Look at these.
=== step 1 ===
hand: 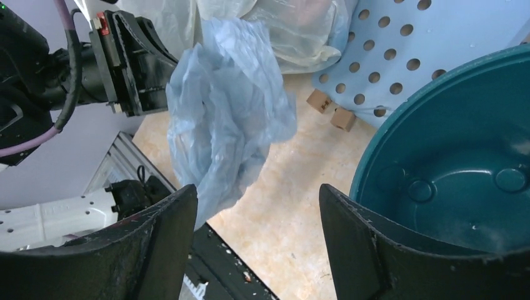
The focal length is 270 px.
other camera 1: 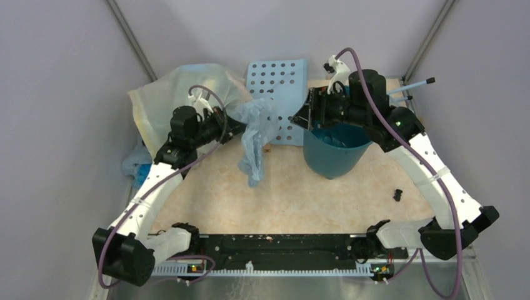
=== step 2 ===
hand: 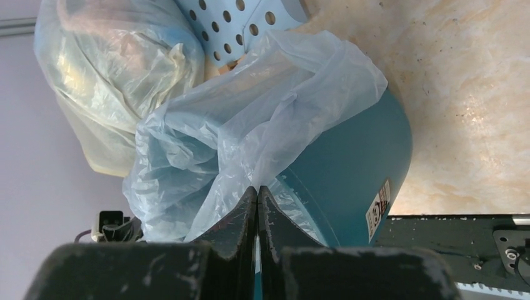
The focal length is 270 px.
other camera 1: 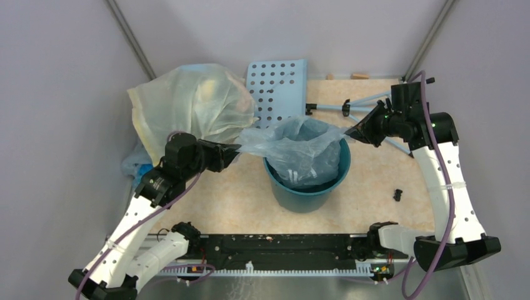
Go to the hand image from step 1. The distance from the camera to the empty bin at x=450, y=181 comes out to 396 mm.
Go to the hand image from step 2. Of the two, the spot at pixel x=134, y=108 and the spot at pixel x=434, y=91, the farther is the spot at pixel x=134, y=108.
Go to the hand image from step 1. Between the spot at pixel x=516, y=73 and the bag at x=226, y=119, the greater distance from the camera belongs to the bag at x=226, y=119.
